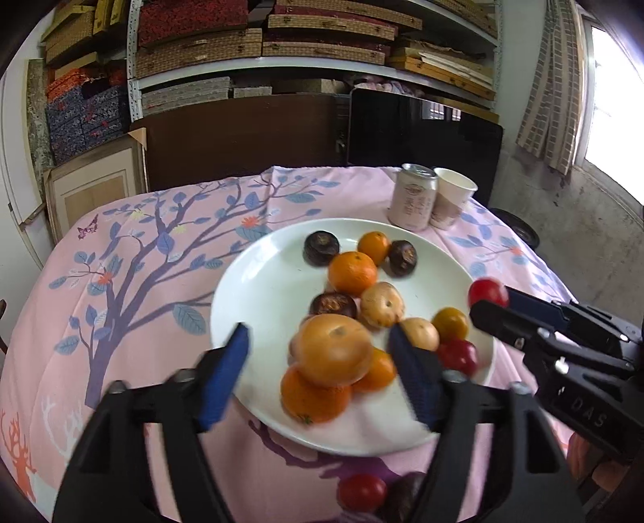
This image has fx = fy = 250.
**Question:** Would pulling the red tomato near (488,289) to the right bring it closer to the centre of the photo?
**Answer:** no

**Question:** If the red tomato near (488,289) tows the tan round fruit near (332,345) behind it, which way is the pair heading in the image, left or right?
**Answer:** right

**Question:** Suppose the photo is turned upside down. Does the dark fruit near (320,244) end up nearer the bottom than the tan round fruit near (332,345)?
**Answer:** yes

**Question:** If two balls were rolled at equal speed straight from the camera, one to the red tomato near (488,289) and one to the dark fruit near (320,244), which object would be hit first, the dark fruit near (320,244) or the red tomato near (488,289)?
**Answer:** the red tomato

